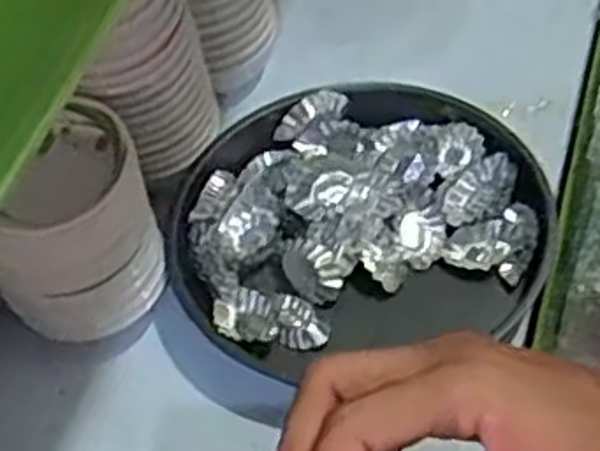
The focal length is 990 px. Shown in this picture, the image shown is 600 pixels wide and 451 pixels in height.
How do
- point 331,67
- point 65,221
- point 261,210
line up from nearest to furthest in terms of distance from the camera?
point 65,221 < point 261,210 < point 331,67

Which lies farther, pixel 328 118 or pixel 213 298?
pixel 328 118

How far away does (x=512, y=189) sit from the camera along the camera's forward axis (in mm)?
578

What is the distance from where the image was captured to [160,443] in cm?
53.2

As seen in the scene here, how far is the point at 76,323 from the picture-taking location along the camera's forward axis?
1.775 ft

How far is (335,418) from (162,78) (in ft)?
1.057

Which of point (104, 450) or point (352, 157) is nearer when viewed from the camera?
point (104, 450)

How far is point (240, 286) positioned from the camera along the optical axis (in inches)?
22.49

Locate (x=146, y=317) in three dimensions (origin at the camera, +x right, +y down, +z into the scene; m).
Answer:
(-0.088, 0.054, 0.580)

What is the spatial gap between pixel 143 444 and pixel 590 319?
25.0 centimetres

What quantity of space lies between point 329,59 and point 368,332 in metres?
0.273

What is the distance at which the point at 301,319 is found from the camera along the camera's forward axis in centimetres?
55.3

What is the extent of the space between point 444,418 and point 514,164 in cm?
32.3

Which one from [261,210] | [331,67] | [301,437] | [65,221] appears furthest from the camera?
[331,67]

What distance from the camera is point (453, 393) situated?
0.918ft

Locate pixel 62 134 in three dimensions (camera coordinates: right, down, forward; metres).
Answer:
(-0.127, -0.048, 0.547)

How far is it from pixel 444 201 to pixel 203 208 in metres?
0.143

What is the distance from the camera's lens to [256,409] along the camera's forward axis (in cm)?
53.3

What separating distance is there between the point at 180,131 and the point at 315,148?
0.086 meters

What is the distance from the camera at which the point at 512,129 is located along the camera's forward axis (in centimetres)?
60.7

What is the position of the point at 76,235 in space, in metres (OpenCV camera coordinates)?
(-0.114, 0.005, 0.517)

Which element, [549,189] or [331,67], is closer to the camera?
[549,189]

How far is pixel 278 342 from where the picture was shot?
0.553 metres
